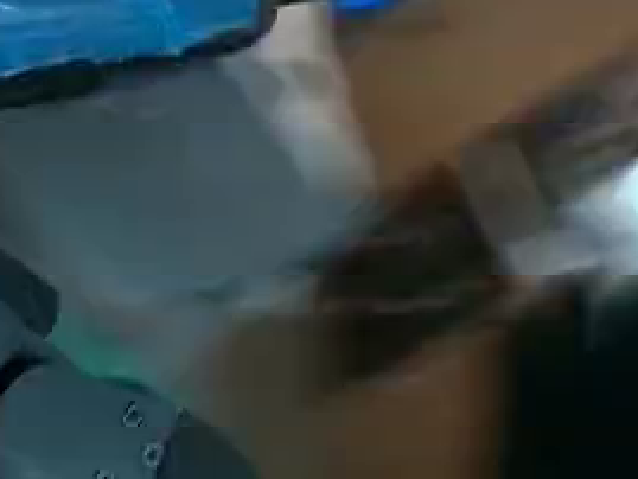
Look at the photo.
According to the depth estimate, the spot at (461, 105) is 127.6in from the camera.
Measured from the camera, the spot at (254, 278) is 45.7in away.
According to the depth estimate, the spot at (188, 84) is 41.3in from the camera.
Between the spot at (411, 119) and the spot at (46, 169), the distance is 91.5in.
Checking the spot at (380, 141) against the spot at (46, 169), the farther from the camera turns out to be the spot at (380, 141).
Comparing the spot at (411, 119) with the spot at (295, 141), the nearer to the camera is the spot at (295, 141).
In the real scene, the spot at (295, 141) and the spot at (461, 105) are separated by 88.7in, point to point.
